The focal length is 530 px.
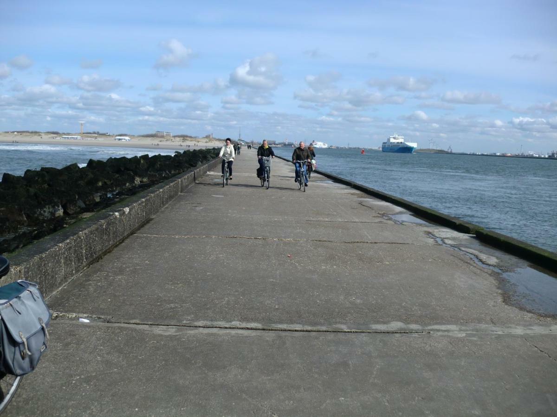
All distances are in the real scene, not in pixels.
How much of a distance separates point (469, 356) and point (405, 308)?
112cm

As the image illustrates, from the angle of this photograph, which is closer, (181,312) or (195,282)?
(181,312)

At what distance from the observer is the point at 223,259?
6.74 m

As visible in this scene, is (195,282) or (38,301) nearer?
(38,301)

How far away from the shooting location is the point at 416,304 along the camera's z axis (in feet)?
16.9

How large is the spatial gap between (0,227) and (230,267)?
509 cm

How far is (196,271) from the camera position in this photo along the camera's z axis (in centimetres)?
609

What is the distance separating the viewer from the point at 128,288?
17.4 ft

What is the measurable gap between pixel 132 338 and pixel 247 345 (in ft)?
2.85

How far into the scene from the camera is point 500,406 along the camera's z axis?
3.18 meters

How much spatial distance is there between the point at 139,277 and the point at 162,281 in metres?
0.30

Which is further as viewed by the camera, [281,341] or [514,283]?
[514,283]

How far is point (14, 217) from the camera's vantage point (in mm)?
9812

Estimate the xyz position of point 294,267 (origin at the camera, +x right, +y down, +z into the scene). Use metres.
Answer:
(0.20, 0.72, 6.52)

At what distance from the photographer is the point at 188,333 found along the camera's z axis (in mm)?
4133

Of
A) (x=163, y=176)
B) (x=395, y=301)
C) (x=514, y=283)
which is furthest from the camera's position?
(x=163, y=176)

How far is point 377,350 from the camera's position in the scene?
394 centimetres

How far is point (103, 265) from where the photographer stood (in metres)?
6.14

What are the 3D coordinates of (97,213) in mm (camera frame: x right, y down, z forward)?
(-2550, 69, 7461)

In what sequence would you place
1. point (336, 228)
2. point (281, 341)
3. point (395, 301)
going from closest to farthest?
1. point (281, 341)
2. point (395, 301)
3. point (336, 228)

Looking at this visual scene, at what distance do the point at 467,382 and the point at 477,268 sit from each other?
380 cm

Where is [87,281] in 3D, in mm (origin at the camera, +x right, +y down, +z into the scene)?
(-1977, 750, 5477)

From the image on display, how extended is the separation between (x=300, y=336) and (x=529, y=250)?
503 centimetres
